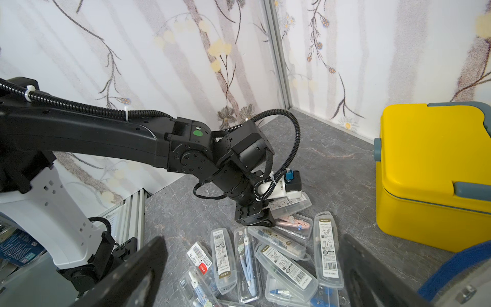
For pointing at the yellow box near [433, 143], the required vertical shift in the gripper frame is down.
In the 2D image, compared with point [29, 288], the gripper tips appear higher.
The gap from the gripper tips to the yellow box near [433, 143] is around 36.5 centimetres.
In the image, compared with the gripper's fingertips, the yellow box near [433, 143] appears higher.
